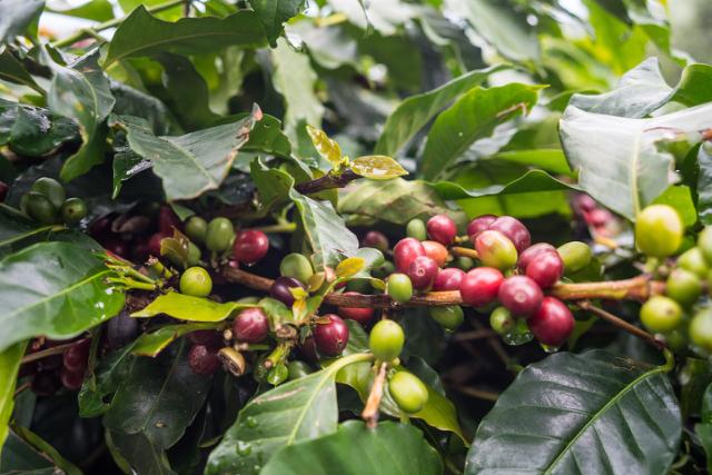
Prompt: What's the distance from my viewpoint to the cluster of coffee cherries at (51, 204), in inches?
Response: It's 12.4 inches away.

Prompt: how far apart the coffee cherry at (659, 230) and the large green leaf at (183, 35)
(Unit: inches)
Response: That's roughly 8.2 inches.

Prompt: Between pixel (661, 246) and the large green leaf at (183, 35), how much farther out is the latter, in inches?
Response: Something like 3.9 inches.

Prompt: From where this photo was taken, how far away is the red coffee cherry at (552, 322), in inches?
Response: Maybe 10.7 inches.

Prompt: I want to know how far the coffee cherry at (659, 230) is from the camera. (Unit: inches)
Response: 10.0 inches.

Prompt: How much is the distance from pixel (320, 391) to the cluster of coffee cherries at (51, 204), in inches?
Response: 4.8 inches

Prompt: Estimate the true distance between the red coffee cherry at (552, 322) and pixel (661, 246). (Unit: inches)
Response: approx 1.6 inches

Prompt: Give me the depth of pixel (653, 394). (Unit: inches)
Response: Roughly 11.9 inches.

